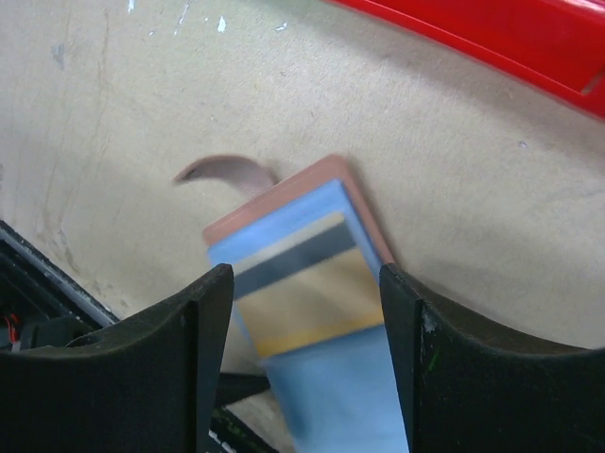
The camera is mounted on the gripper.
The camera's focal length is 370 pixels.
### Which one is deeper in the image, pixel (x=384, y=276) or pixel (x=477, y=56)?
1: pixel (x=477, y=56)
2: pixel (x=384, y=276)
2: pixel (x=384, y=276)

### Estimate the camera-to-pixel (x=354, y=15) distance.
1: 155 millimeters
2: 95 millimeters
1: 155 millimeters

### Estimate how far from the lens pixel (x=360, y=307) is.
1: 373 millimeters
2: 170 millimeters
2: 170 millimeters

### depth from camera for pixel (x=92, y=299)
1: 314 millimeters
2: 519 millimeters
1: 314 millimeters

